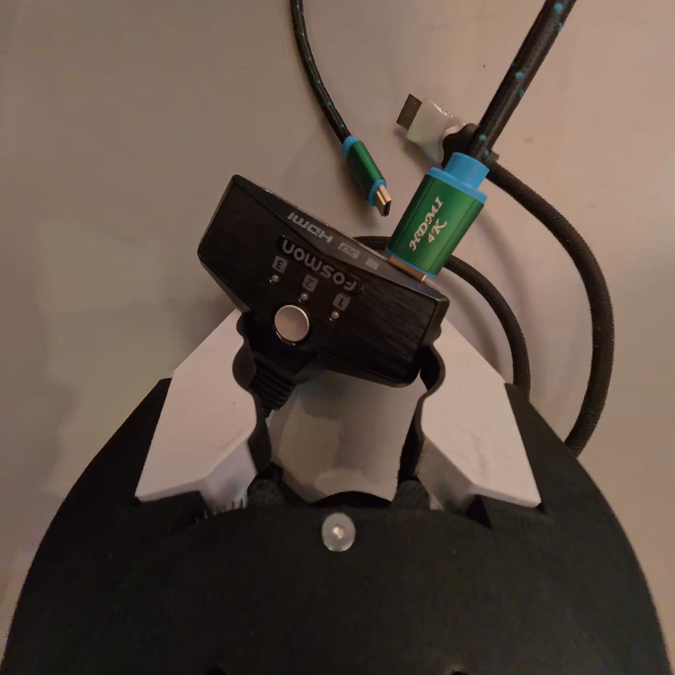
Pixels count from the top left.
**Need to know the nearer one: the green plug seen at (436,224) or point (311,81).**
the green plug seen at (436,224)

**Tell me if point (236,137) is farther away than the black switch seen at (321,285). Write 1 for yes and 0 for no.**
1

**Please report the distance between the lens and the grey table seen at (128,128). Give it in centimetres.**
approx. 16.1 cm

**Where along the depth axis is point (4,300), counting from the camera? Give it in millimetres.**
approx. 166 mm

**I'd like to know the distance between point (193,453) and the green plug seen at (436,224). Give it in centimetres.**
approx. 9.2 cm

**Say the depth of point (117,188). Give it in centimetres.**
approx. 16.3 cm

